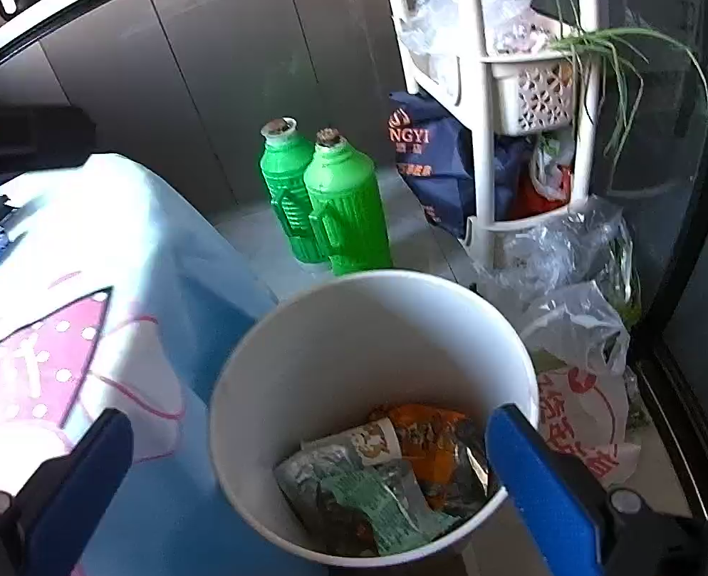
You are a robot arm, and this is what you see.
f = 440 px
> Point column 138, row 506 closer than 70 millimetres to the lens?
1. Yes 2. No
2.
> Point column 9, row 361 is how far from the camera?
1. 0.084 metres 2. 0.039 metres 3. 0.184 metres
3.
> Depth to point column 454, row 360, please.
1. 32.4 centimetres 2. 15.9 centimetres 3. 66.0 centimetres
1.
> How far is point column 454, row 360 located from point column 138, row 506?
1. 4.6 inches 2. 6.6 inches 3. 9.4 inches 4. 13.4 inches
3.
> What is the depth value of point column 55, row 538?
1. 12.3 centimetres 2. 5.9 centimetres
2.
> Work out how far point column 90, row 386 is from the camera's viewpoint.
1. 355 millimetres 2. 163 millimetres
2.
